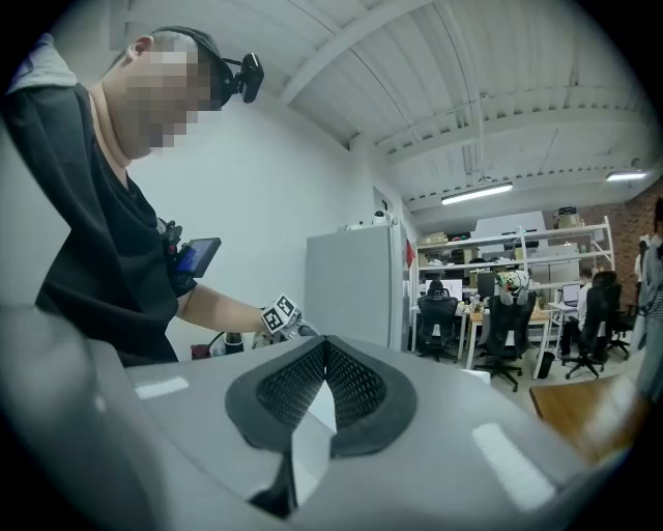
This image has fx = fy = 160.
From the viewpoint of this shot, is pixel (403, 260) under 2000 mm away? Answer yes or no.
yes
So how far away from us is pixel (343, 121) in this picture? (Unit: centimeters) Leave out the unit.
138.5
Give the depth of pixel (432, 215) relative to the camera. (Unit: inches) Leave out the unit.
118.8
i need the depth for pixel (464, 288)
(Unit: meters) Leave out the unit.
2.116
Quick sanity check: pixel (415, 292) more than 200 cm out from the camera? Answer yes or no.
yes
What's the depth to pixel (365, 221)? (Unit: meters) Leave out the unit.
1.403
